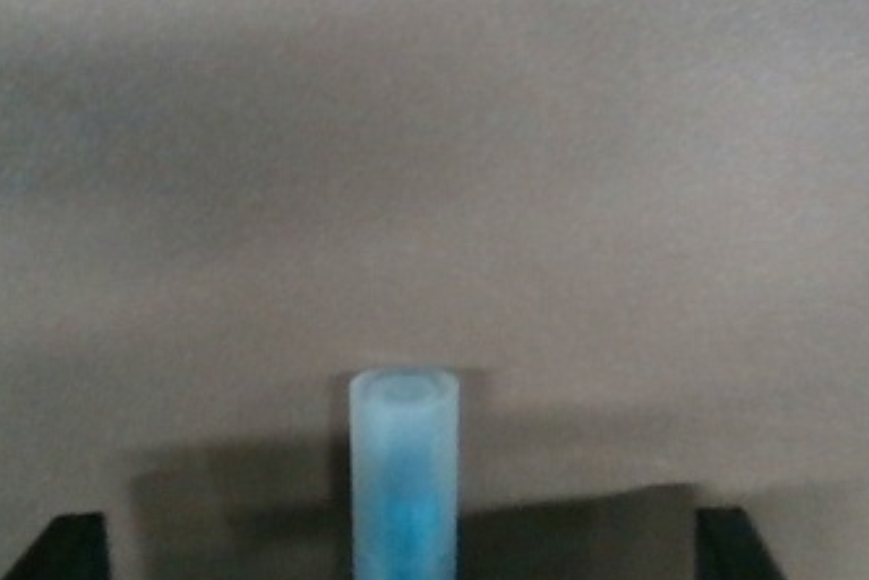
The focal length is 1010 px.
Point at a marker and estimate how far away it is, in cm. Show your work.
Position in the image: (405, 573)
Endpoints: (353, 576), (455, 576)
Size in pixels = 455 − 353 = 102 px
Physical size ≈ 1.5 cm
Distance = focal length × physical size ÷ size in pixels = 1010 × 1.5 ÷ 102 = 14.9 cm
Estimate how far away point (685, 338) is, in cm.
14.7
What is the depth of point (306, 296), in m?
0.146
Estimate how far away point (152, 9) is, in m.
0.138
